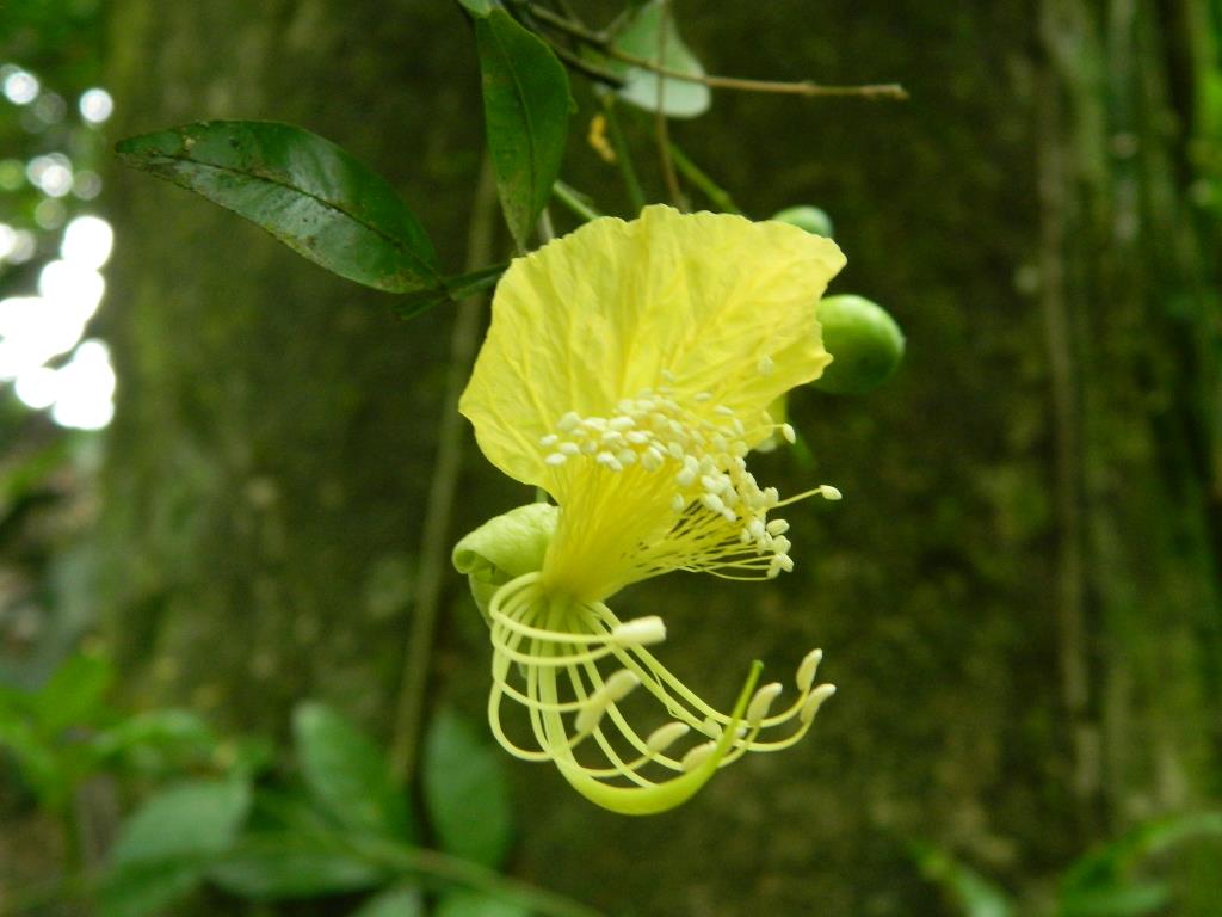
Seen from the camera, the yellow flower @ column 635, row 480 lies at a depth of 23.4 centimeters.
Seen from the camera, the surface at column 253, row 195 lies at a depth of 21.2 centimeters.
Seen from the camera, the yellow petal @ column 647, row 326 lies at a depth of 22.6 centimeters.
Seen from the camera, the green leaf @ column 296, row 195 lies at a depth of 21.5 centimeters.
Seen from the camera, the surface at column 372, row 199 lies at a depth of 22.0 centimeters.
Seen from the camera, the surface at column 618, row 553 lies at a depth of 23.8 centimeters.
